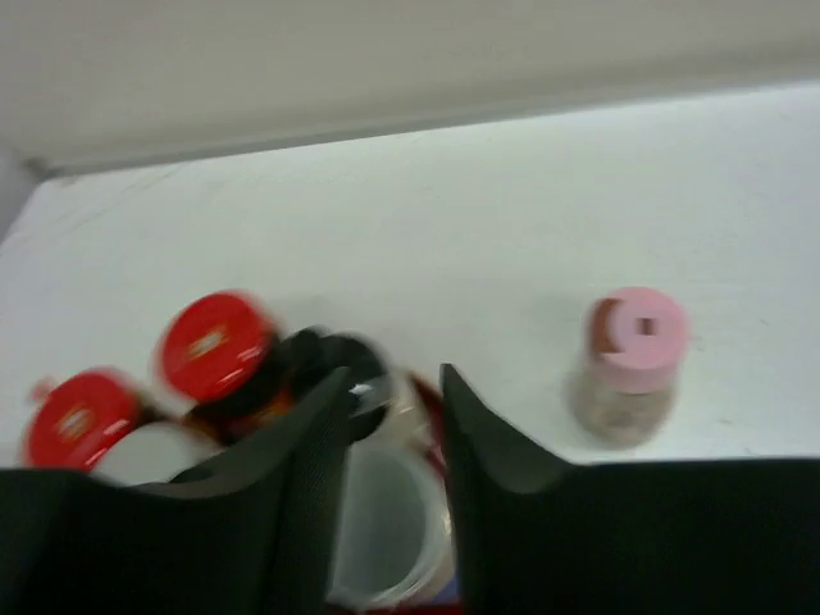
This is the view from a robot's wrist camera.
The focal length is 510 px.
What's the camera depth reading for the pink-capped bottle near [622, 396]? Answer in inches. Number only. 10.6
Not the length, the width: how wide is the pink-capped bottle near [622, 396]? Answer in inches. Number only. 1.8
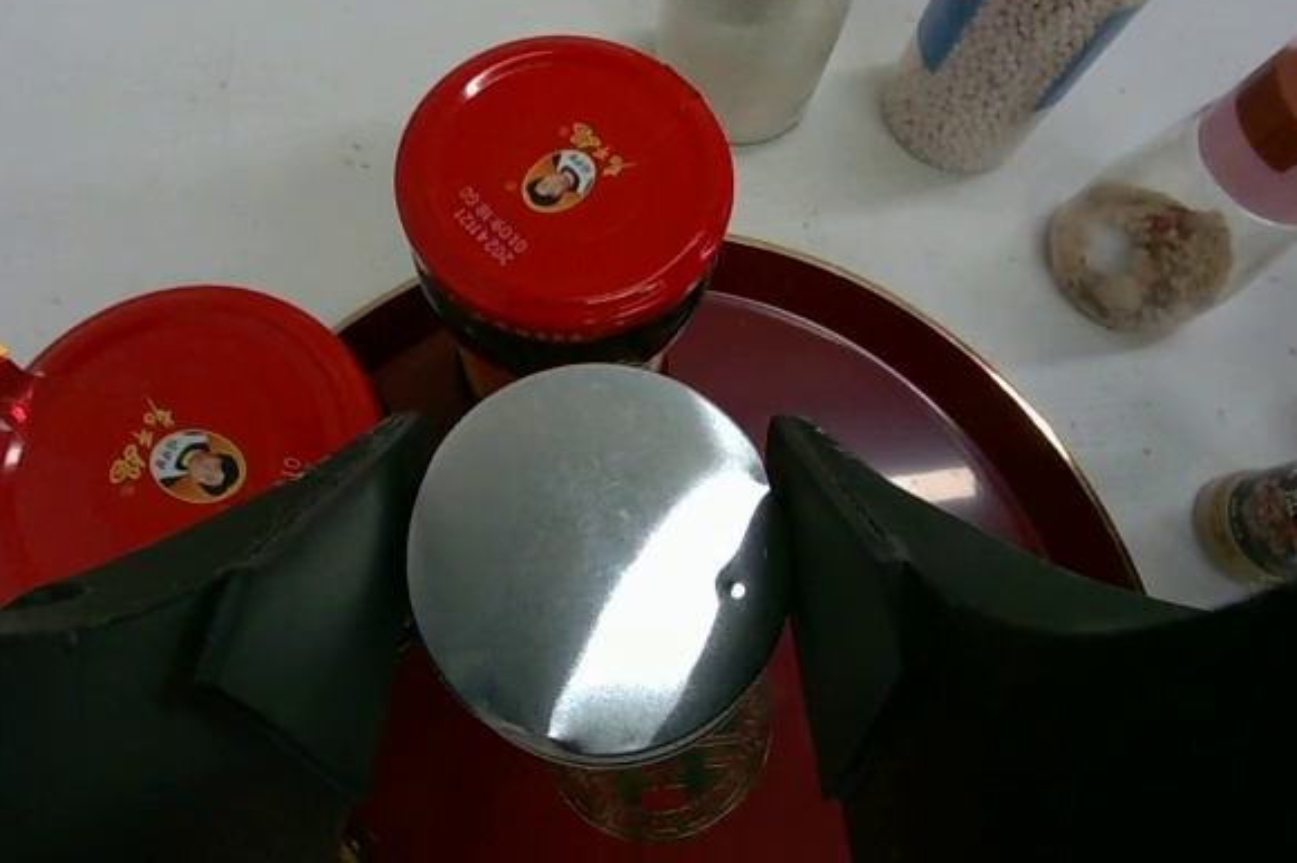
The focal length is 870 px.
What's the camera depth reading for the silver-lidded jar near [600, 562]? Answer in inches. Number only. 4.5
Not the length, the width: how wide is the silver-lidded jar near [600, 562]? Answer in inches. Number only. 2.0
